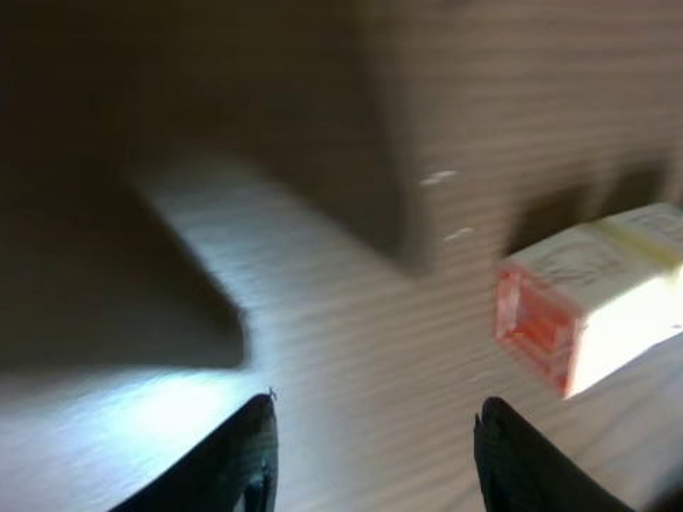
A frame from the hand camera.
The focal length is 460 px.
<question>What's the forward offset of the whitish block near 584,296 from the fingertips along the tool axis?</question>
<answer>0.025 m</answer>
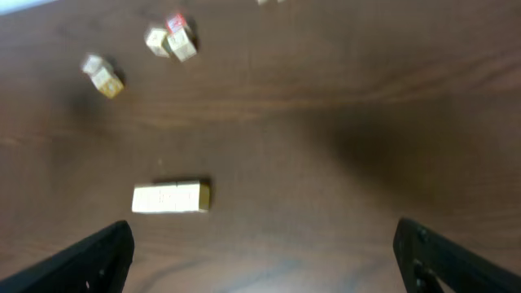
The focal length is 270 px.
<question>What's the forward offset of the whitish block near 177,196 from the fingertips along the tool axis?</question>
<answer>0.187 m</answer>
